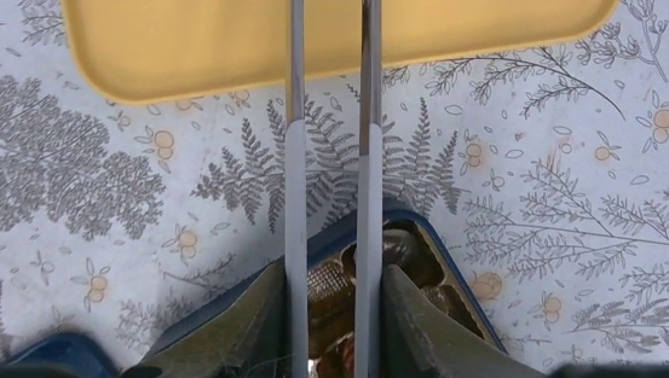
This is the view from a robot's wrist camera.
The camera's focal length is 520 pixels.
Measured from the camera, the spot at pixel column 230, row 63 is 30.1cm away.
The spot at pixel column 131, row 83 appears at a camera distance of 30.0cm.
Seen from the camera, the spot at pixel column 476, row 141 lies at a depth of 31.2cm.
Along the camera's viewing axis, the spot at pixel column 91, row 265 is 31.2cm out.
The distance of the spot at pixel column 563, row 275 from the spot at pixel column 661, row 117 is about 11.1cm.
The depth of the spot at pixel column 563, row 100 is 31.1cm.
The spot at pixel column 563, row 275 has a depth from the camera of 32.1cm.
